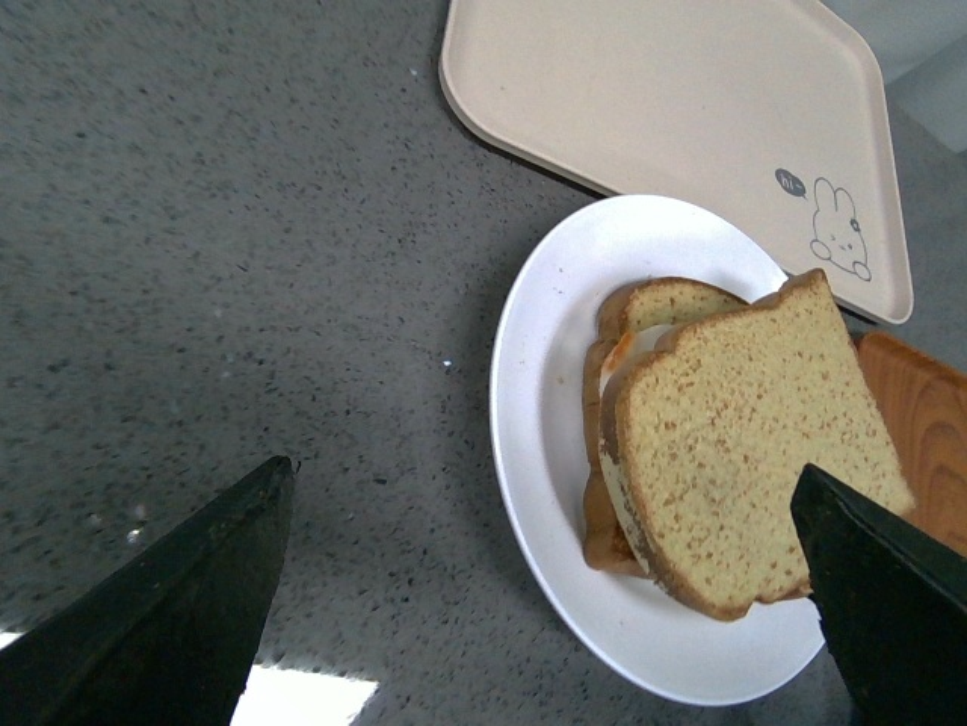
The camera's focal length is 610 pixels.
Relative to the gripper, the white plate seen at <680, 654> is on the right.
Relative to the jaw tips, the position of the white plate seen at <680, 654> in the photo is lower.
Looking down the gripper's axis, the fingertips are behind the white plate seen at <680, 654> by 6.9 cm.
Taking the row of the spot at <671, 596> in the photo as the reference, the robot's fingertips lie above it.
